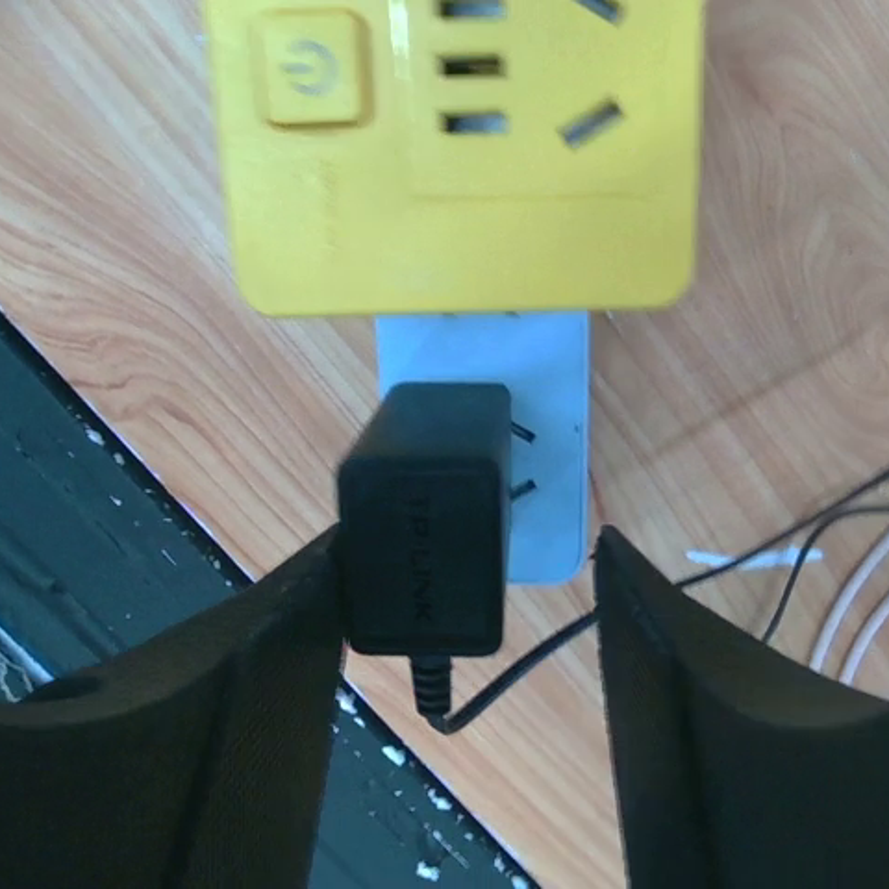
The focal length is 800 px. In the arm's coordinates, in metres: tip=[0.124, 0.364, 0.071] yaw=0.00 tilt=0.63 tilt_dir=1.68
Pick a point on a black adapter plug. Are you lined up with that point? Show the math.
Black adapter plug: pixel (423, 521)
Spot straight below the gripper: (474, 544)
Error right in the image ~ -0.005 m
Error up in the image ~ 0.013 m
Image right, in the arm's axes = (cos(yaw), sin(yaw)) = (cos(0.00), sin(0.00)) = (1.000, 0.000)
Image up, in the arm's axes = (-sin(yaw), cos(yaw)) = (0.000, 1.000)
Move = error right * image right + error up * image up = -0.005 * (1.000, 0.000) + 0.013 * (0.000, 1.000) = (-0.005, 0.013) m
Target = tip + move = (0.124, 0.364) + (-0.005, 0.013) = (0.119, 0.377) m
Length of the move = sqrt((-0.005)**2 + 0.013**2) = 0.014 m
Lined up (within 0.02 m)? 0.014 < 0.02, so yes
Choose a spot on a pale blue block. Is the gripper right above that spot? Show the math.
Pale blue block: pixel (545, 465)
Spot straight below the gripper: (474, 544)
Error right in the image ~ 0.012 m
Error up in the image ~ 0.008 m
Image right, in the arm's axes = (cos(yaw), sin(yaw)) = (cos(0.00), sin(0.00)) = (1.000, 0.000)
Image up, in the arm's axes = (-sin(yaw), cos(yaw)) = (0.000, 1.000)
Move = error right * image right + error up * image up = 0.012 * (1.000, 0.000) + 0.008 * (0.000, 1.000) = (0.012, 0.008) m
Target = tip + move = (0.124, 0.364) + (0.012, 0.008) = (0.136, 0.372) m
Length of the move = sqrt(0.012**2 + 0.008**2) = 0.014 m
Lined up (within 0.02 m)? 0.014 < 0.02, so yes
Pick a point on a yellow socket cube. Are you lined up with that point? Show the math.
Yellow socket cube: pixel (460, 150)
Spot straight below the gripper: (474, 544)
Error right in the image ~ 0.003 m
Error up in the image ~ 0.065 m
Image right, in the arm's axes = (cos(yaw), sin(yaw)) = (cos(0.00), sin(0.00)) = (1.000, 0.000)
Image up, in the arm's axes = (-sin(yaw), cos(yaw)) = (0.000, 1.000)
Move = error right * image right + error up * image up = 0.003 * (1.000, 0.000) + 0.065 * (0.000, 1.000) = (0.003, 0.065) m
Target = tip + move = (0.124, 0.364) + (0.003, 0.065) = (0.127, 0.429) m
Length of the move = sqrt(0.003**2 + 0.065**2) = 0.065 m
Lined up (within 0.02 m)? 0.065 >= 0.02, so no
